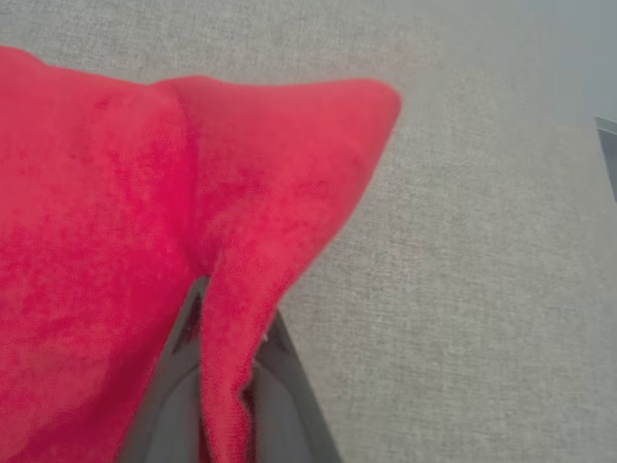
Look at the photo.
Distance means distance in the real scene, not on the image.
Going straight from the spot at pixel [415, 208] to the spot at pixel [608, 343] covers 8.3 cm.
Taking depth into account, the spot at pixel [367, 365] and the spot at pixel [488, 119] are 12.7 cm apart.
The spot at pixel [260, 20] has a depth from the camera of 18.8 cm.
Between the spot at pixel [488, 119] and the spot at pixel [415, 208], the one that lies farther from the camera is the spot at pixel [488, 119].
